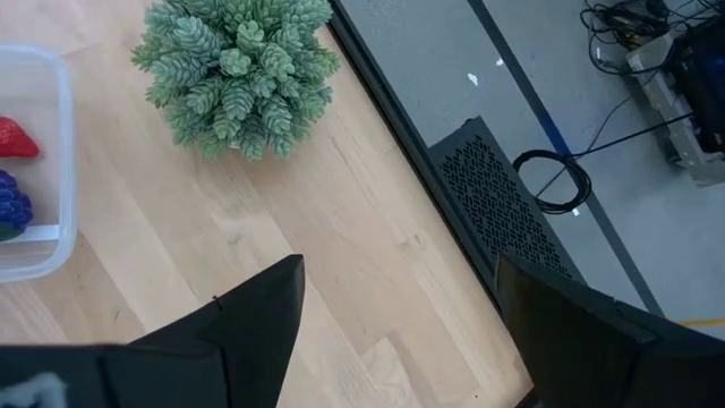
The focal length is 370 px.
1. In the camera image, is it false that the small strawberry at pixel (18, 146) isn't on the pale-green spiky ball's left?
yes
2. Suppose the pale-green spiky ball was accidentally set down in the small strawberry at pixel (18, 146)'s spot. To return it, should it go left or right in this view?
right
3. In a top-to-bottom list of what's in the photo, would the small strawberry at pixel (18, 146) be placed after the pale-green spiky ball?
yes
